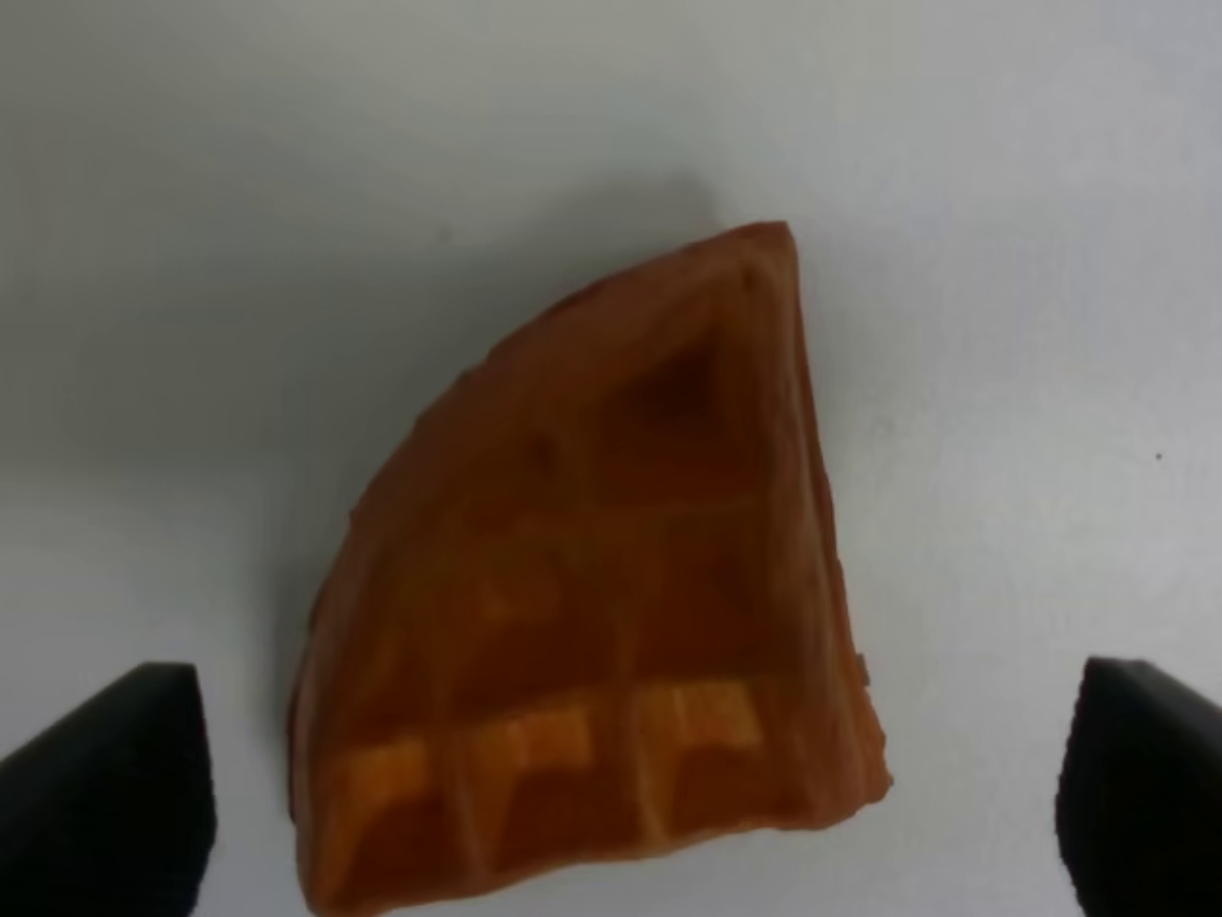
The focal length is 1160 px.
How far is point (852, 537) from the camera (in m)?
0.17
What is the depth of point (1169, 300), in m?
0.16
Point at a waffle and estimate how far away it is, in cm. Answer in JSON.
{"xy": [579, 654], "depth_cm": 14.4}
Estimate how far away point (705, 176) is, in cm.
15.9
